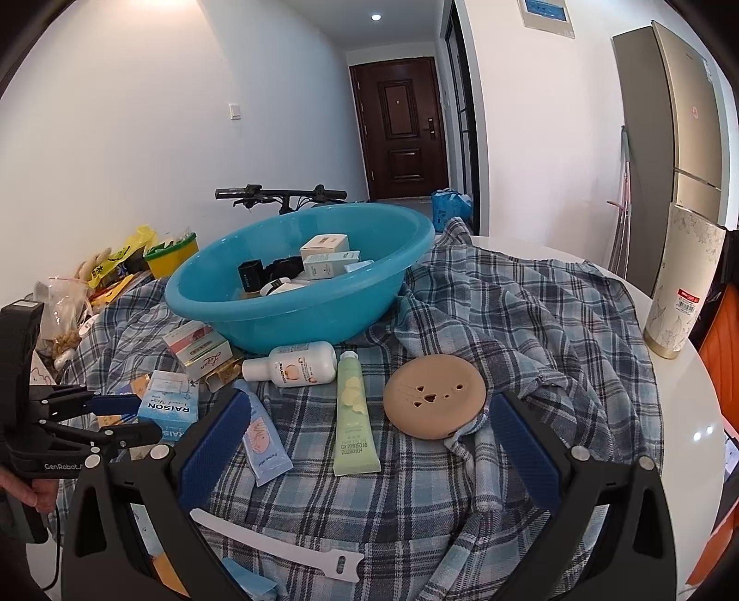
If this photo were mirrored top-to-bottom, would the white bottle seen at 309,364 appear on the right or left of the round tan disc?
left
After rotating the image a quarter turn to the left, would the round tan disc sit below or above the light blue tube seen at 270,462?
above
